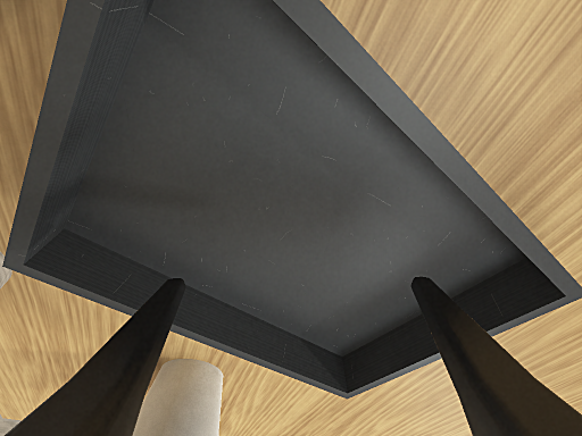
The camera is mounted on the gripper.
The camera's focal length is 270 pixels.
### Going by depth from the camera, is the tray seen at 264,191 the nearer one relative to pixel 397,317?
yep

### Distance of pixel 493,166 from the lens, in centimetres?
approx. 12 centimetres

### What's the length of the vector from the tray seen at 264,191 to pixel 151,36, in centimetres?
approx. 7 centimetres

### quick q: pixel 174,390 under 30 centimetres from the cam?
yep

